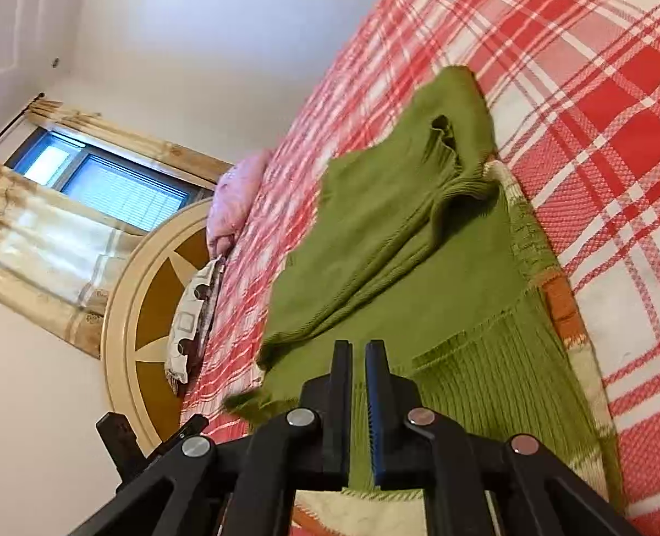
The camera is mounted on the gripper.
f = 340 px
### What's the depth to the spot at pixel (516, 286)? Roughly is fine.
0.15 metres

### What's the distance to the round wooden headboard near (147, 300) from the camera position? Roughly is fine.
1.59 metres

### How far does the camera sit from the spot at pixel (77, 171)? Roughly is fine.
1.84 metres

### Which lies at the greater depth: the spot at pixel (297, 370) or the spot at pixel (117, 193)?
the spot at pixel (117, 193)

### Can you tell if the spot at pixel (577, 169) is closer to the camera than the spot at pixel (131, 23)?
yes

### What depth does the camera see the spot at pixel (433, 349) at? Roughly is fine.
0.18 metres

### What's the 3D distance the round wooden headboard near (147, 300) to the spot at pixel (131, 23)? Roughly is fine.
1.96 metres

